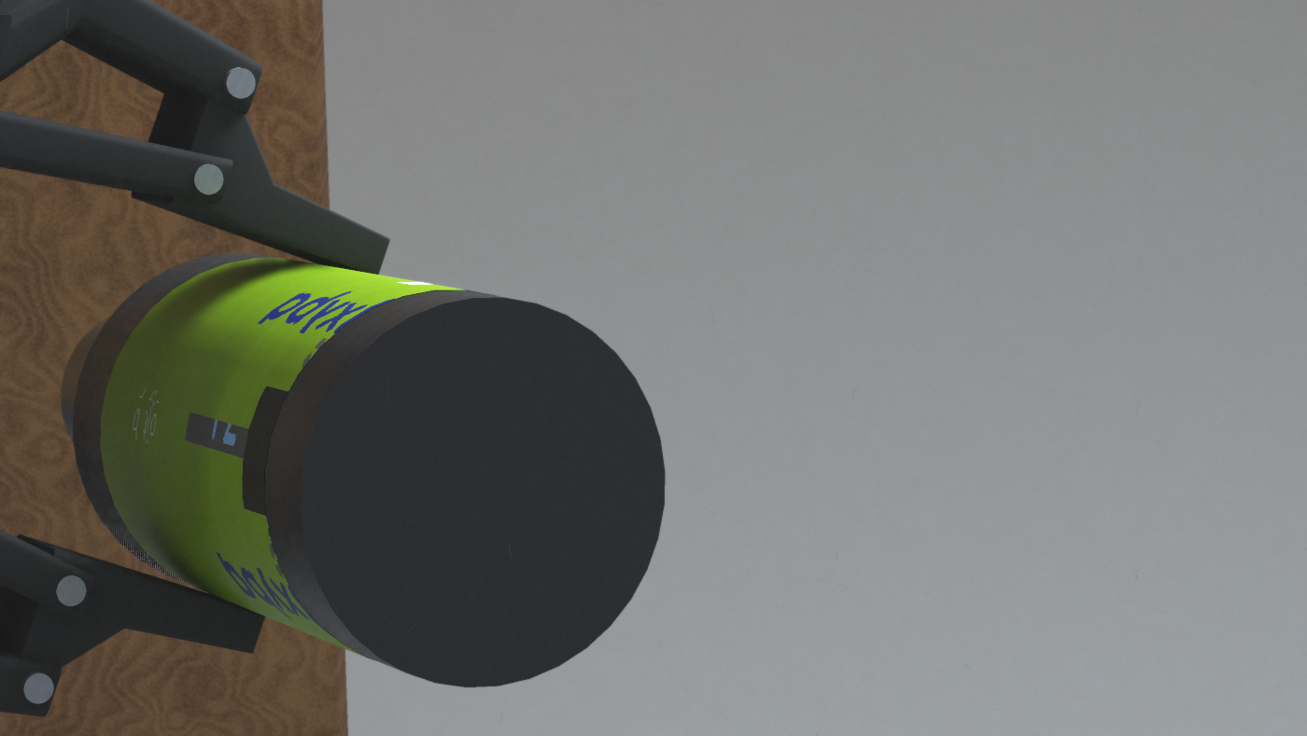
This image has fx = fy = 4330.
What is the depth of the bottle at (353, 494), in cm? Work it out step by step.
Actual span: about 5.3 cm
Edge pixels: (326, 640), (394, 278)
Span in the image = sqrt((394 - 326)^2 + (640 - 278)^2) = 368 px
Distance = focal length * actual span / span in the image = 4330 * 5.3 / 368 = 62.4 cm
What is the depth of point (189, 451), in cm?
62.5
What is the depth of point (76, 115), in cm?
173.0
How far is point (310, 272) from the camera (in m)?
0.644
